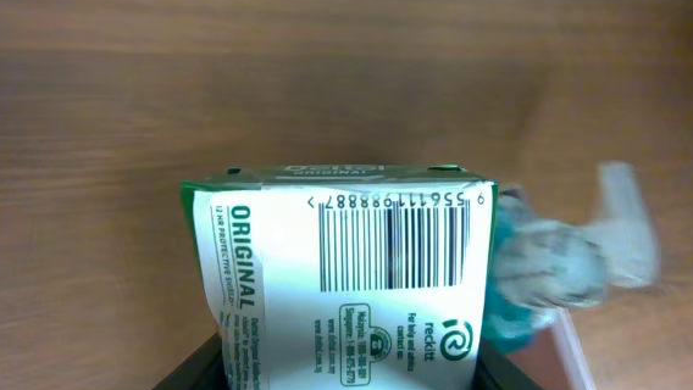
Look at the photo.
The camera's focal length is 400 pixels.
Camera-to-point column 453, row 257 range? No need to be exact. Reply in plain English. Point column 453, row 257 sits about 7 cm away.
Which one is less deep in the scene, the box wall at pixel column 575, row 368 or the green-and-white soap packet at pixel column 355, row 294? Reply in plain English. The green-and-white soap packet is closer.
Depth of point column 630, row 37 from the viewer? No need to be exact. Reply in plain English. About 51 cm.
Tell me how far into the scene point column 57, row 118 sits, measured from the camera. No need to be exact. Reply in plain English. Roughly 26 cm from the viewpoint.
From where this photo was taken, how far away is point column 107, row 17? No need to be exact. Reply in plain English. That's 29 cm.
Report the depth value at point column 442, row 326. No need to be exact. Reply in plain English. 7 cm.
